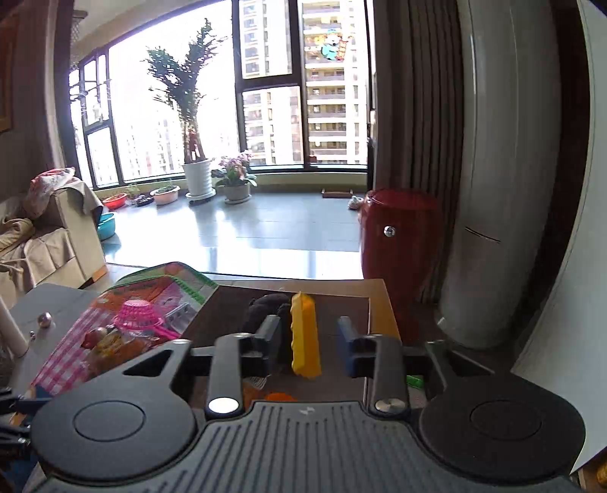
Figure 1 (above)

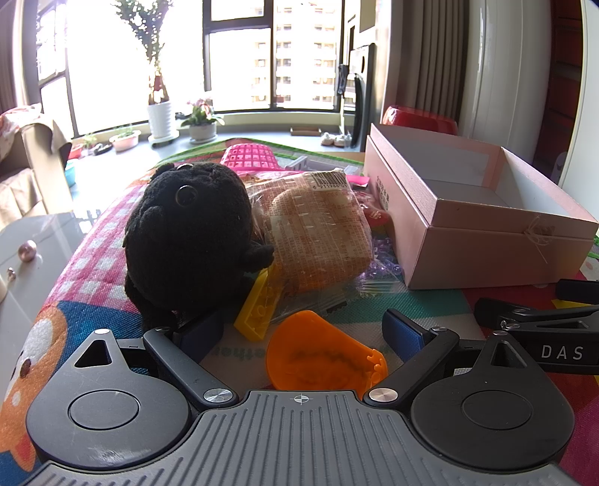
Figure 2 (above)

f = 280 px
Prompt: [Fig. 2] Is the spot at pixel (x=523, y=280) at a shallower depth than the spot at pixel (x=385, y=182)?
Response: Yes

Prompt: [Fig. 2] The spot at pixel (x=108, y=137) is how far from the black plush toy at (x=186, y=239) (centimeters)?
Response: 350 cm

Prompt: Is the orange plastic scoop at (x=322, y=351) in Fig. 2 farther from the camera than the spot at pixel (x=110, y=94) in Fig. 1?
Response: No

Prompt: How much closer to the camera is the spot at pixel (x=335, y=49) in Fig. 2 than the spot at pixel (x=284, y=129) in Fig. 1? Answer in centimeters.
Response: 45 cm

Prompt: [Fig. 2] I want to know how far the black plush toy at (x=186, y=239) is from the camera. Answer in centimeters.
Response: 11 cm

